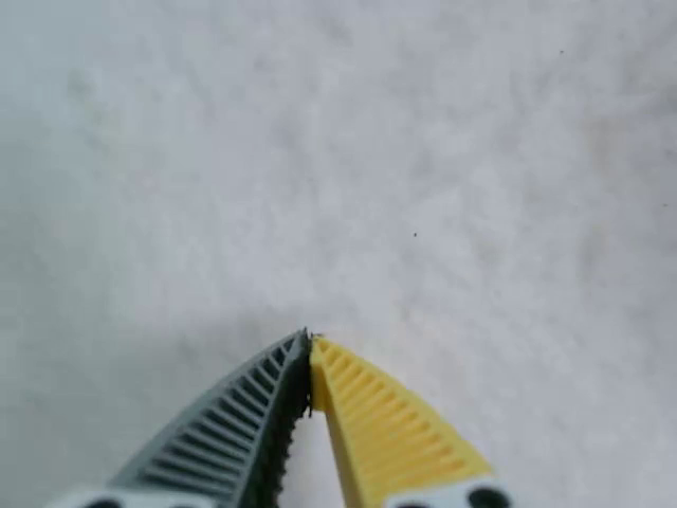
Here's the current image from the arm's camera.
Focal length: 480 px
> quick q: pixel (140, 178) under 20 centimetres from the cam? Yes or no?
yes
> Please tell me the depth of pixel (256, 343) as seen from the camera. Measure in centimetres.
14.5
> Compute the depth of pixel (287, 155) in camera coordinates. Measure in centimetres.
15.8
